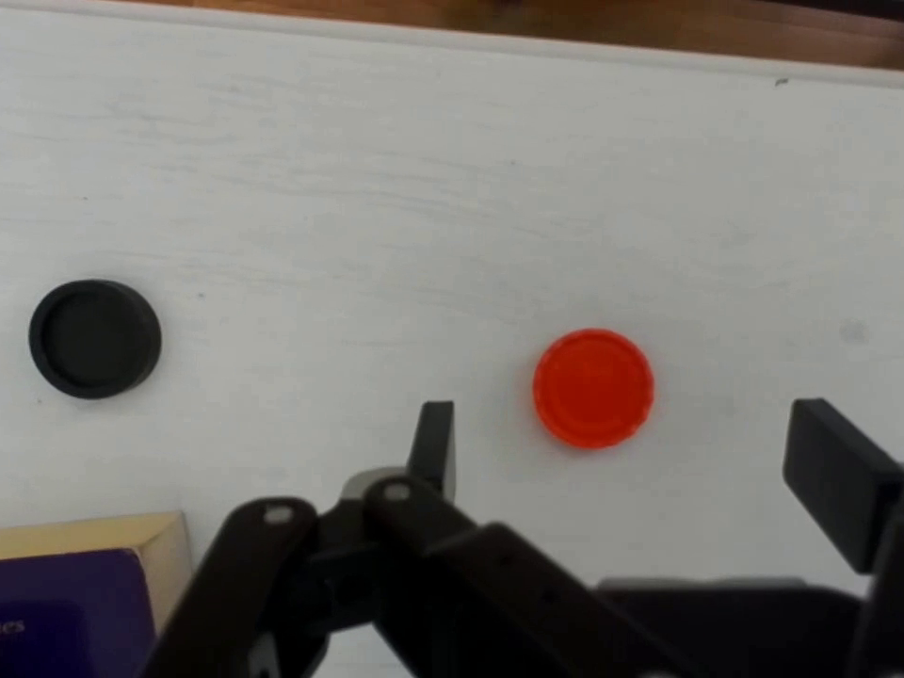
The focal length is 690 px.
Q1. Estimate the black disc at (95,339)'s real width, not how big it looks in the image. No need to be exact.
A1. 3 centimetres

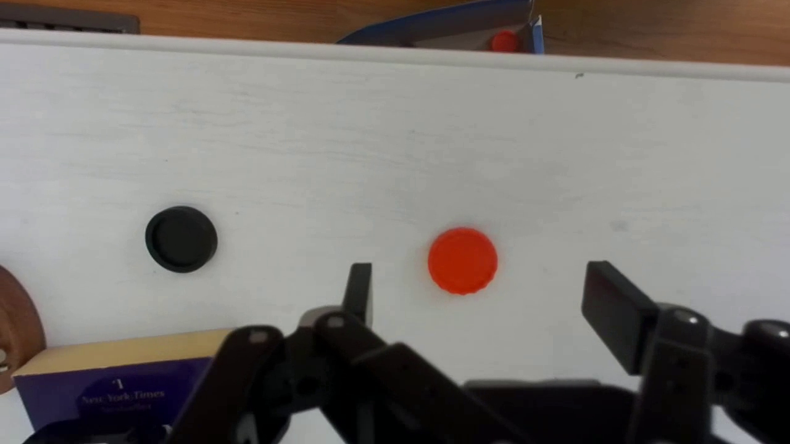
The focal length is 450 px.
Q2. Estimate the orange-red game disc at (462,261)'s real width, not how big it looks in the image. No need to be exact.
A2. 3 centimetres

